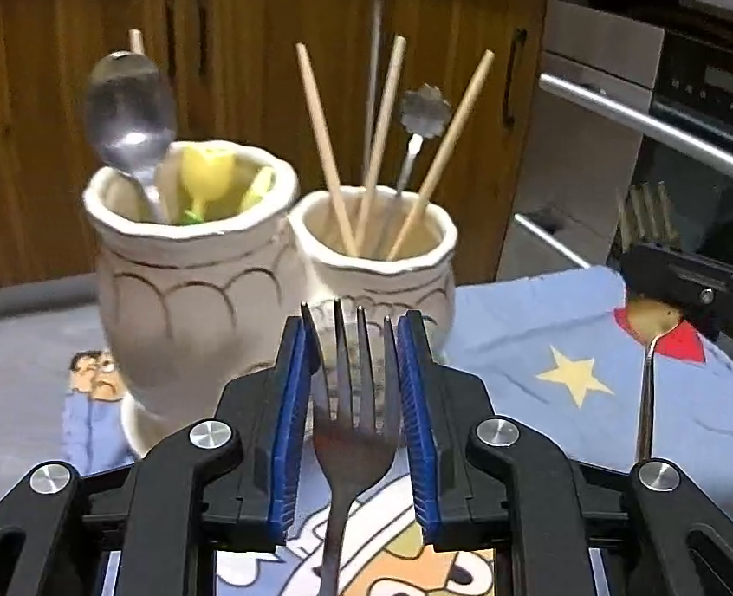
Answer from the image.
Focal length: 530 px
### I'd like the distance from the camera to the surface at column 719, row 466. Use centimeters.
27.3 centimetres.

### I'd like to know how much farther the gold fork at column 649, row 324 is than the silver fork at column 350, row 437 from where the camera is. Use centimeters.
6.8 centimetres.

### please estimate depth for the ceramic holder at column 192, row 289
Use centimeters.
18.3 centimetres.

